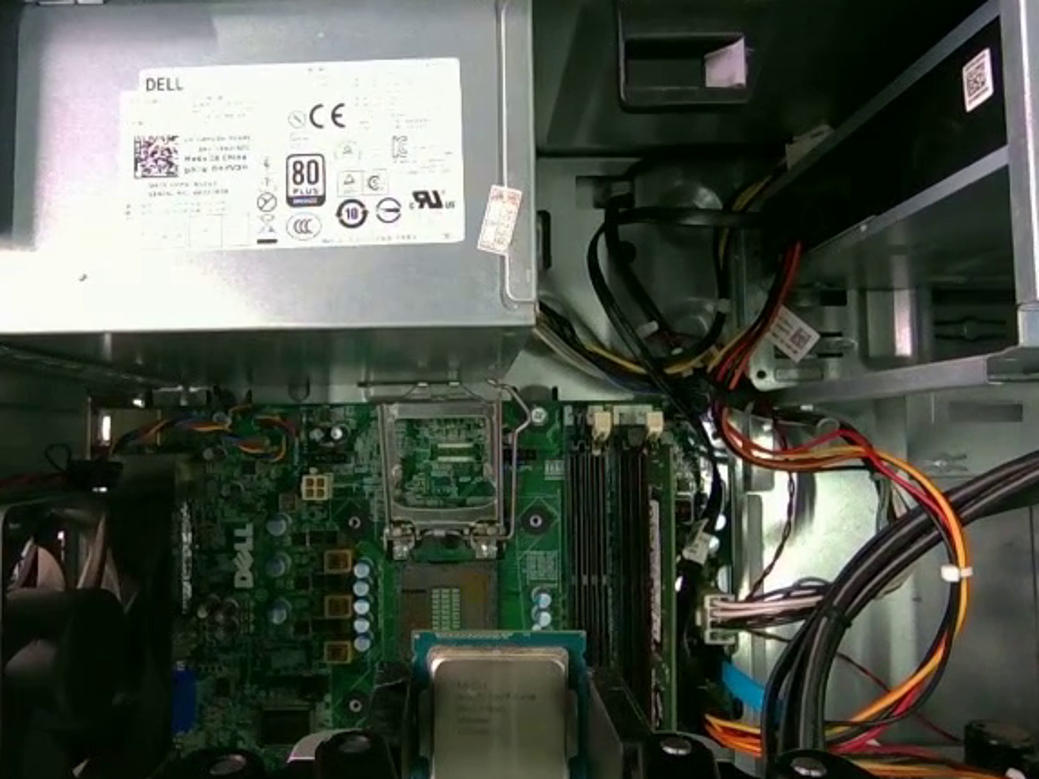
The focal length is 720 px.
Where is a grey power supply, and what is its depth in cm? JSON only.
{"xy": [245, 167], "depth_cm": 16.1}
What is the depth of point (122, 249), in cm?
16.0
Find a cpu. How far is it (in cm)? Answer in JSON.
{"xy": [500, 712], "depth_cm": 14.8}
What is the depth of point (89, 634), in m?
0.197
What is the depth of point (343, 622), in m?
0.295
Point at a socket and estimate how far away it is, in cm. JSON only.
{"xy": [451, 600], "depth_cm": 29.4}
